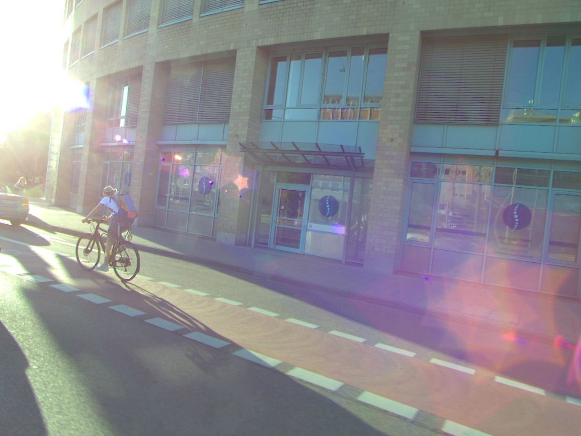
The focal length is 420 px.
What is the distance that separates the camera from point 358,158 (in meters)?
13.5

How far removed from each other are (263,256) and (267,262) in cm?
126

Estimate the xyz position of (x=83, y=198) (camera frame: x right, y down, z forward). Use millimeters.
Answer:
(-10820, -970, 21544)

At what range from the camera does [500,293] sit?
11174 millimetres

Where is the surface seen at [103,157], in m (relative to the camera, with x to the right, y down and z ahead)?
(-9.86, -3.08, 21.83)

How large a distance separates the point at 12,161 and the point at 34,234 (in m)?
79.0

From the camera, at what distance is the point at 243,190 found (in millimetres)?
14886

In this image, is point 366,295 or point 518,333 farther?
point 366,295

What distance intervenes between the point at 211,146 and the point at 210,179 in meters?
1.26

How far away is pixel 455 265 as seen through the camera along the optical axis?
12466 mm

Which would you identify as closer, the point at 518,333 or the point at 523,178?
the point at 518,333

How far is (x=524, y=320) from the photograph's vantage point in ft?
27.5

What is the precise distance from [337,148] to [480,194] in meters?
4.44

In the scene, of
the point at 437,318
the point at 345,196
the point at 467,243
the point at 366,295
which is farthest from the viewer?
the point at 345,196

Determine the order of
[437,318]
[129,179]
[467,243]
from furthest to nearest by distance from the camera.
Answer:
[129,179] → [467,243] → [437,318]

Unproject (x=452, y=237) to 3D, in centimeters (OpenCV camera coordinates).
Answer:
(468, 53, 1259)

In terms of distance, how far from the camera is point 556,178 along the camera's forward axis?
1340 cm

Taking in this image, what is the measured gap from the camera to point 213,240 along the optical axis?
1594 centimetres

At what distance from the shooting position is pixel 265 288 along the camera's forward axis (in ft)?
29.1

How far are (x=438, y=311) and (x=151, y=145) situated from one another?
13.8 meters

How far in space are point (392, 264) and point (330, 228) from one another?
8.16ft

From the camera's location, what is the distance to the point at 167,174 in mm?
18458

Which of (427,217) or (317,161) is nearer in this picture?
(427,217)
